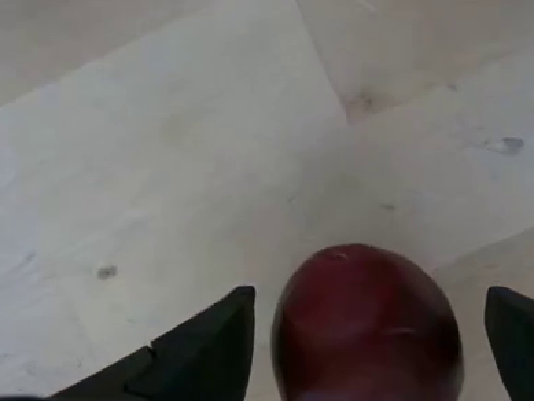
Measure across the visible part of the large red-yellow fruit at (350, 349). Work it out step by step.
Physical size ≈ 4.2 cm
Opposite edges: (273, 354), (461, 344)
Apparent size = sqrt((461 - 273)^2 + (354 - 344)^2) = 188 px
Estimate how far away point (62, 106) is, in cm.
12.6
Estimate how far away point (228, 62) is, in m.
0.122
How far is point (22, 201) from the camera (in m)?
0.130
